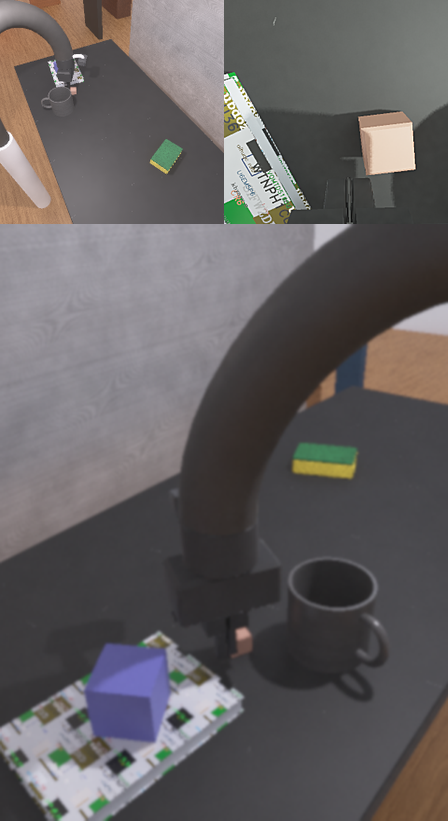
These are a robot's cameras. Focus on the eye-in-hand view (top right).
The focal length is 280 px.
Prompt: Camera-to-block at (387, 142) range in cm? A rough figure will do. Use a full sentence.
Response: From the viewpoint of this photo, the block at (387, 142) is 13 centimetres away.

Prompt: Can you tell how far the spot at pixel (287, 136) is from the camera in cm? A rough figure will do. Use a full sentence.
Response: Measured from the camera, the spot at pixel (287, 136) is 16 centimetres away.

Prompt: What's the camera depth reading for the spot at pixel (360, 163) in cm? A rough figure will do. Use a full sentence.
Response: The spot at pixel (360, 163) has a depth from the camera of 16 centimetres.

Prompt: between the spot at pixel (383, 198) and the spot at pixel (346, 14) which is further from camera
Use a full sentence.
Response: Measured from the camera, the farther of the spot at pixel (383, 198) and the spot at pixel (346, 14) is the spot at pixel (383, 198).

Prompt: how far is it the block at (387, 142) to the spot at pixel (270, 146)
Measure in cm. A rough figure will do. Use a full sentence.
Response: The distance of the block at (387, 142) from the spot at pixel (270, 146) is about 7 centimetres.

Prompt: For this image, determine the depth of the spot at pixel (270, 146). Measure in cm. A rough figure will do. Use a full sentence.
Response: The distance from the camera to the spot at pixel (270, 146) is 16 centimetres.

